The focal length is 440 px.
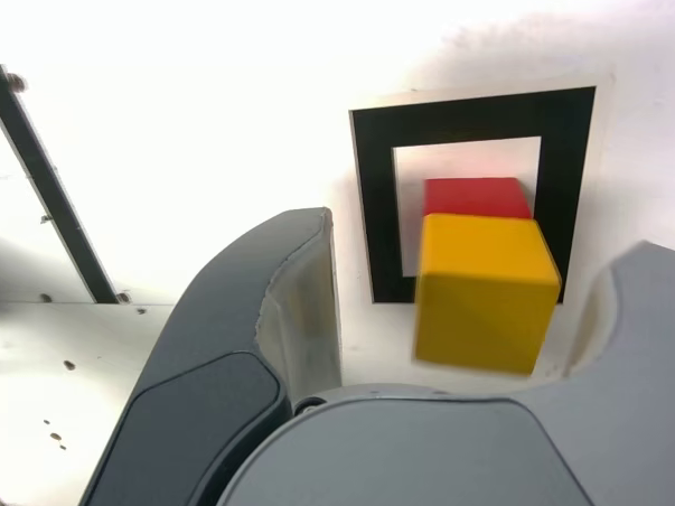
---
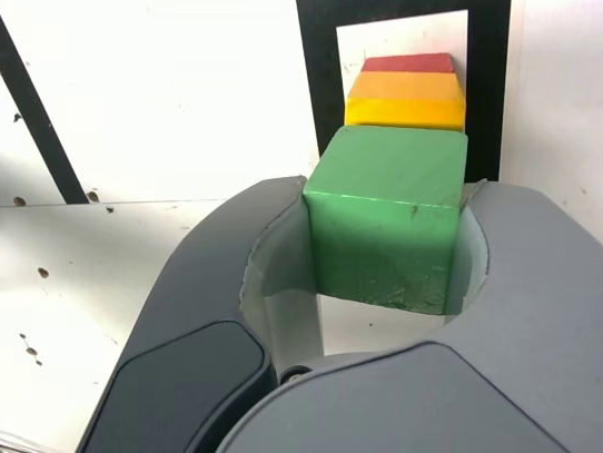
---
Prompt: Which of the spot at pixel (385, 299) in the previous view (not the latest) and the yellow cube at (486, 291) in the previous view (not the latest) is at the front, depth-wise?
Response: the yellow cube at (486, 291) in the previous view (not the latest)

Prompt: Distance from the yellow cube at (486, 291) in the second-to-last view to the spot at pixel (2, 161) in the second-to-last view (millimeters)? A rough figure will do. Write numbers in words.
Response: two hundred sixty-eight millimetres

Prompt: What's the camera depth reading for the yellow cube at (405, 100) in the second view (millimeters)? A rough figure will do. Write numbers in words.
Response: one hundred forty-three millimetres

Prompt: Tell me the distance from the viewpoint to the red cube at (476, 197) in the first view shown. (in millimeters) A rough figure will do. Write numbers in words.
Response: one hundred eighty-one millimetres

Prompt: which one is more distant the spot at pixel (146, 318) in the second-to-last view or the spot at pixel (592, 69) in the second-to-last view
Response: the spot at pixel (146, 318) in the second-to-last view

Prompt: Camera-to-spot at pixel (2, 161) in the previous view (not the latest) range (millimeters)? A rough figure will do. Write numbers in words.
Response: two hundred forty-two millimetres

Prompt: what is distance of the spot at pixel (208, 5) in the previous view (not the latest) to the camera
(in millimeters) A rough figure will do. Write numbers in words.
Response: one hundred eighty millimetres

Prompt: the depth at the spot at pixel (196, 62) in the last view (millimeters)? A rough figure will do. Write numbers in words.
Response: two hundred thirty-six millimetres

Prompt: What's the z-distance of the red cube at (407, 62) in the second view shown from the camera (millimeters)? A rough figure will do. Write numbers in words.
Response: one hundred ninety-five millimetres

